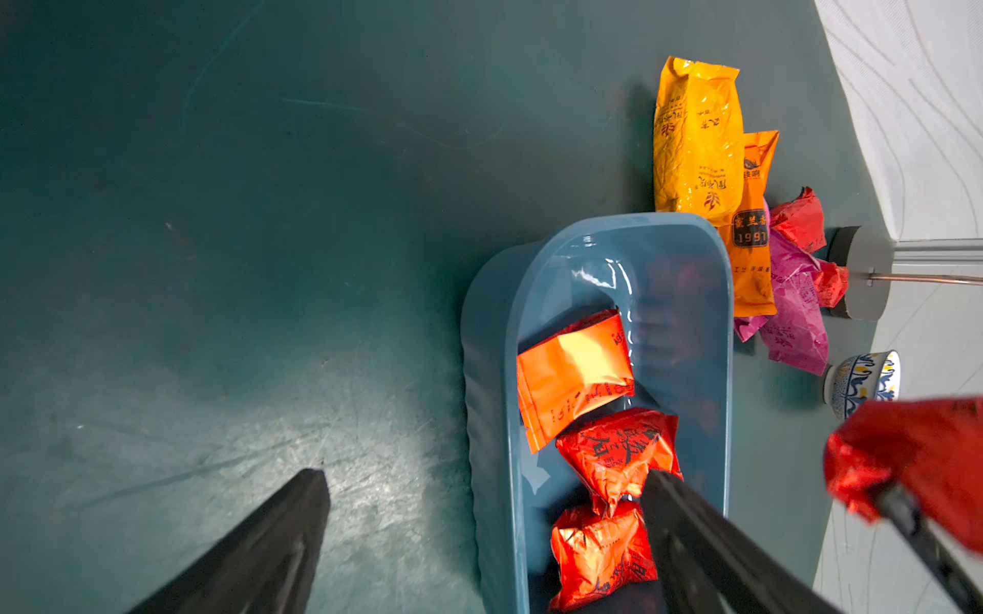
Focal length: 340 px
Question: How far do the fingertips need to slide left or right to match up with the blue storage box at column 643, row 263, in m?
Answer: right 0.102

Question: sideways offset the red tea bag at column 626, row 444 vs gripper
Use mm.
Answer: right 83

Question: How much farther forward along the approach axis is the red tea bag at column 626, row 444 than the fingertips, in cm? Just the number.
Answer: 8.6

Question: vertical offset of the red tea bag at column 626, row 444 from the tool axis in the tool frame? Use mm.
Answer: down 78

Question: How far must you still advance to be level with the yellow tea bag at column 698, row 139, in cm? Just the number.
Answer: 18.2

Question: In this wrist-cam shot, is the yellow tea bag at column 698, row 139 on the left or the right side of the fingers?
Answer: right

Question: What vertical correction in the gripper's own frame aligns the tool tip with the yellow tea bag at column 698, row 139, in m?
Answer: up 0.074

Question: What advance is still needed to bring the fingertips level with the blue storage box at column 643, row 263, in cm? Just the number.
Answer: 15.0

